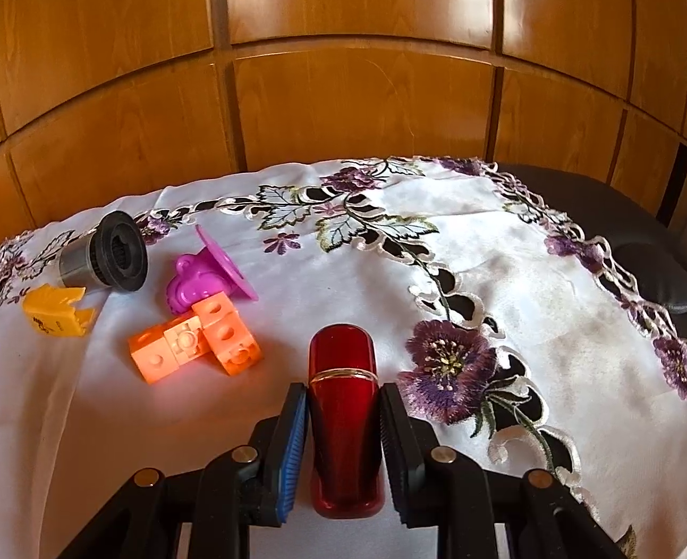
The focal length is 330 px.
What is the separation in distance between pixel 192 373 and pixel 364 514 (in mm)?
108

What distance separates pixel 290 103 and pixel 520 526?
1.479 feet

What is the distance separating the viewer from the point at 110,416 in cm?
12.1

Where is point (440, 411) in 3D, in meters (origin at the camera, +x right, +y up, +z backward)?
(0.042, -0.057, -0.128)

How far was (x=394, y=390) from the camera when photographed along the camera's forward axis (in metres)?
0.11

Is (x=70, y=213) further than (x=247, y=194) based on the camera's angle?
Yes

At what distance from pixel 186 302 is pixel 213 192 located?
20.2cm

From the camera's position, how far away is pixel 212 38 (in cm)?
29.9

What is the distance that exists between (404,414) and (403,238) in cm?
16.6

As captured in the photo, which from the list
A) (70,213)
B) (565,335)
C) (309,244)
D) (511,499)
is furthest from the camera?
(70,213)

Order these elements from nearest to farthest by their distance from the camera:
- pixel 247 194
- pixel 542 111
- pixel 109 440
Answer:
1. pixel 109 440
2. pixel 247 194
3. pixel 542 111

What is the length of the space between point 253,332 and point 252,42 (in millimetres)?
365

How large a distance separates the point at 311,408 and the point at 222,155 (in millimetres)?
396

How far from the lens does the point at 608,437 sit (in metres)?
0.10

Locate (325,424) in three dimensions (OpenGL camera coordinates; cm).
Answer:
(-0.6, -4.7, -9.9)

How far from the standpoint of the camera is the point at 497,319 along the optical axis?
0.566 feet

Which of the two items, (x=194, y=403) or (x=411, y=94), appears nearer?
(x=194, y=403)

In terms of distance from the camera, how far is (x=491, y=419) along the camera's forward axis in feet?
0.40

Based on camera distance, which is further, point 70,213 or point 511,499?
point 70,213

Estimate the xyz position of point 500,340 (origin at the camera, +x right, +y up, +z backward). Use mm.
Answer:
(84, -31, -159)

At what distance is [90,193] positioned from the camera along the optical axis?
0.37 m

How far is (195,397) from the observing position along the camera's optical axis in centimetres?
13.6

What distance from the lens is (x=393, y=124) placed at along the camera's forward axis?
16.64 inches
